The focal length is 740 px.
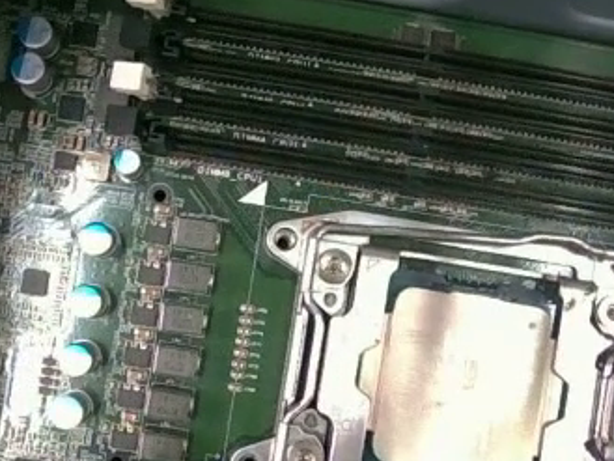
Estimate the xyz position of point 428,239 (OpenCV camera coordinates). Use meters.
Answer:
(0.030, 0.003, 0.187)

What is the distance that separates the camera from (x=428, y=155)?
18.9 centimetres

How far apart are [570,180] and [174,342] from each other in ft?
0.35

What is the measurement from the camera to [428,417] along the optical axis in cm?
17.7

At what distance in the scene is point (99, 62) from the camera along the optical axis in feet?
0.61

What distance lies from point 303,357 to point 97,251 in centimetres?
5.6

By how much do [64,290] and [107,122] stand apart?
0.144 feet

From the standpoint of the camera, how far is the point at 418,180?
0.19 m

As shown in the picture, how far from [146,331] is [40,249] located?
3.4 cm

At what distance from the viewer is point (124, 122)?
0.550 feet

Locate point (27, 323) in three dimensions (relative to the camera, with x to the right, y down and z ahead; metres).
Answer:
(-0.070, 0.023, 0.179)

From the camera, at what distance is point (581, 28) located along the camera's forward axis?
0.19 meters

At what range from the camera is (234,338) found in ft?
0.60

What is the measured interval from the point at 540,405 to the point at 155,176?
11.1 cm

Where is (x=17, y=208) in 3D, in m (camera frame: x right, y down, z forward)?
(-0.073, -0.006, 0.182)

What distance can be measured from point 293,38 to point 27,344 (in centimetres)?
10.2

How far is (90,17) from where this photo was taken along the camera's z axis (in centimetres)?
18.8

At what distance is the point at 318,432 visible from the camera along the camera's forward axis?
0.589 feet
